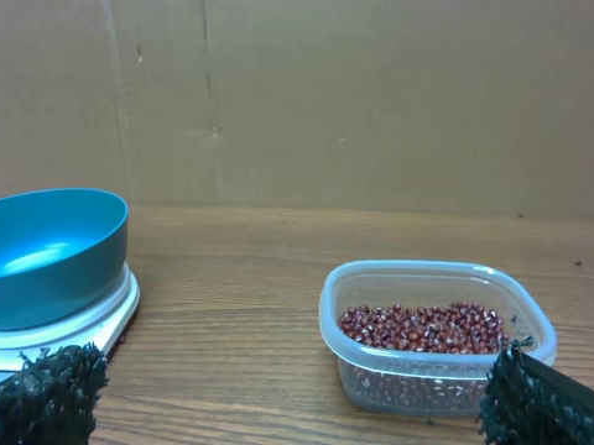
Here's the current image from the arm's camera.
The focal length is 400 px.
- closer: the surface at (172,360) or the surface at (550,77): the surface at (172,360)
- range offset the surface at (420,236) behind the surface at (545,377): 46.8 cm
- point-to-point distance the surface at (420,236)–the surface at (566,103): 26.5 cm
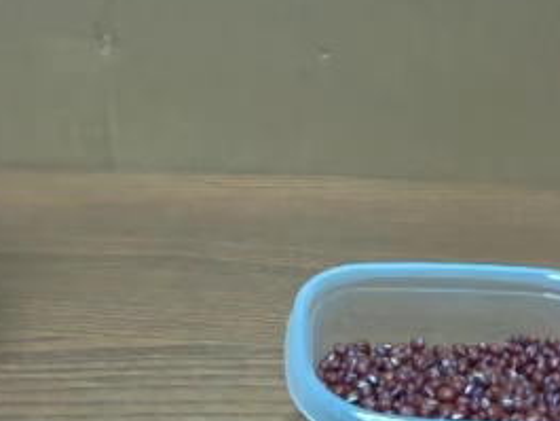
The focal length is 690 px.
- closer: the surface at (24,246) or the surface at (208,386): the surface at (208,386)
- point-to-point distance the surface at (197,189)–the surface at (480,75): 26.1 cm
